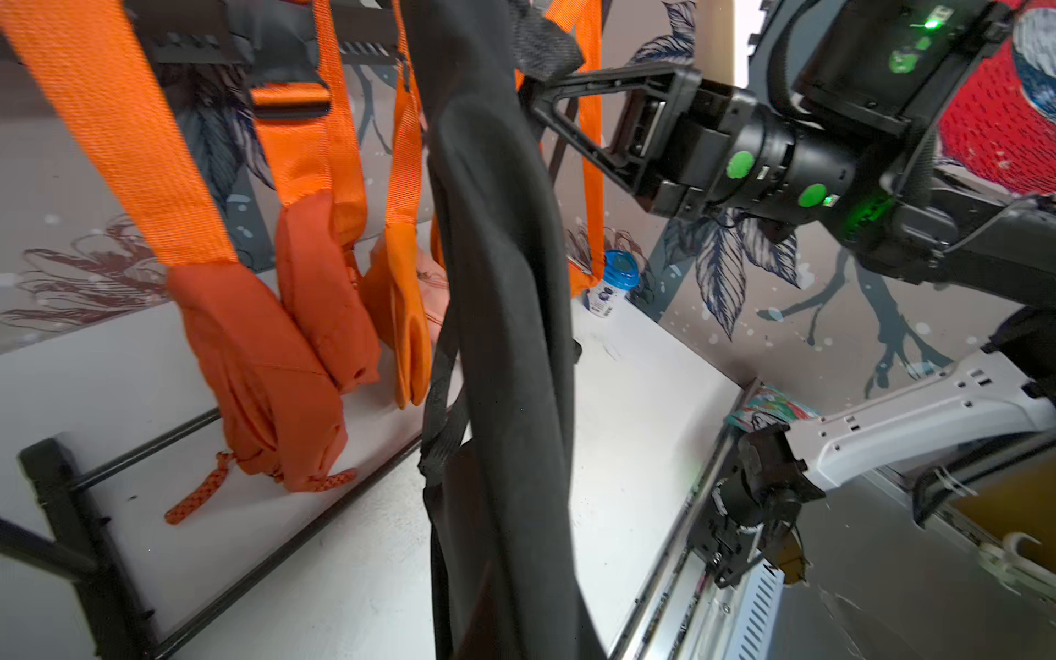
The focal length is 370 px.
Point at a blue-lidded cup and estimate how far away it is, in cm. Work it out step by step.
Pixel: (621, 278)
Opposite edges: (600, 315), (628, 252)
Size in pixels = √((628 − 600)² + (315 − 252)²) = 69 px
True size ≈ 12.9 cm
Distance = focal length × true size ÷ size in pixels = 370 × 12.9 ÷ 69 = 69.2 cm
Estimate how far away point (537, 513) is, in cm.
5.9
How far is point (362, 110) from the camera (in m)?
0.642
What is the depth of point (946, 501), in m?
0.602
